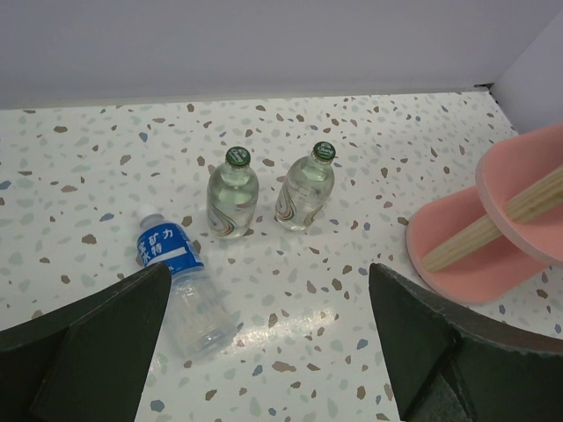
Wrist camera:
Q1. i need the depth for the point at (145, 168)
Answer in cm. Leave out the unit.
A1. 53

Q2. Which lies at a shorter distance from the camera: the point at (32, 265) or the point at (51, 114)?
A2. point at (32, 265)

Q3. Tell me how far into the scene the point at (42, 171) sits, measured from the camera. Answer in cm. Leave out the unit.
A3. 49

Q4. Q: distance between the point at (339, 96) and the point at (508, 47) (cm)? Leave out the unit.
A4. 43

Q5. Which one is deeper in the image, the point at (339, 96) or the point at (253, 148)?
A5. point at (339, 96)

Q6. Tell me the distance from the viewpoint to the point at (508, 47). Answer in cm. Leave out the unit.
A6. 78

